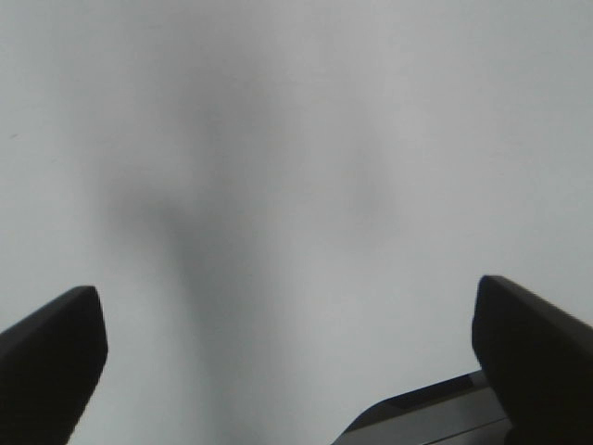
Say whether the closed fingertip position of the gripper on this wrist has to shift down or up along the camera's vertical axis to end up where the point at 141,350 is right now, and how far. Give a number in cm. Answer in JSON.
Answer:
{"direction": "down", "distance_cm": 4.8}

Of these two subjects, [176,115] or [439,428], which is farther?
[439,428]

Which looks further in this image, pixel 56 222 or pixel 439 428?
pixel 439 428

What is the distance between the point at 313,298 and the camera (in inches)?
10.56

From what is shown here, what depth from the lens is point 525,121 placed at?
0.291m

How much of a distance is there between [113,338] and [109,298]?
2.2 centimetres

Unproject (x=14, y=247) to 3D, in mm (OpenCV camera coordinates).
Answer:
(-140, 22, 231)

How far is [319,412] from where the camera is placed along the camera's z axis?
274 mm

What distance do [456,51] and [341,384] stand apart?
211mm

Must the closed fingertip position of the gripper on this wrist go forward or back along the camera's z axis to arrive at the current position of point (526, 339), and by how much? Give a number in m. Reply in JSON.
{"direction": "back", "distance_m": 0.022}

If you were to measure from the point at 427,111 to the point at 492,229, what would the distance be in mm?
86

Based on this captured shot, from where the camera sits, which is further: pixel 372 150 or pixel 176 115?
pixel 372 150

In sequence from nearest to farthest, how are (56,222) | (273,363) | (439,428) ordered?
1. (56,222)
2. (273,363)
3. (439,428)

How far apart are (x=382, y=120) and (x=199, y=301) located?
0.147 meters

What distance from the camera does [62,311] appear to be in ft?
0.332

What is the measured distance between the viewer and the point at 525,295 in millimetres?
106

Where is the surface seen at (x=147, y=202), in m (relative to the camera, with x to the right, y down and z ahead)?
(-0.078, 0.000, 0.243)

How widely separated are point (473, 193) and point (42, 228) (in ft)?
0.806

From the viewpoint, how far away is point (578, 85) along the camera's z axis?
0.298m

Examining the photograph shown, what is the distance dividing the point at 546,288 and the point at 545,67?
14.3 cm

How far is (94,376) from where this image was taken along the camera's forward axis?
114mm

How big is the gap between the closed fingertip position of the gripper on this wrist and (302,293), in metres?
0.148

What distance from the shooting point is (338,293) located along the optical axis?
272mm

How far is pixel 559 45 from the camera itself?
0.292m

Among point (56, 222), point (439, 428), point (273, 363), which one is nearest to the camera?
point (56, 222)

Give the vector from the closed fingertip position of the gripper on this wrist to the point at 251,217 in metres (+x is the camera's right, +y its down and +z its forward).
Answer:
(-0.024, -0.023, 0.136)

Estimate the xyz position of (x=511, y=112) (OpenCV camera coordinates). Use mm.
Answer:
(136, -56, 288)
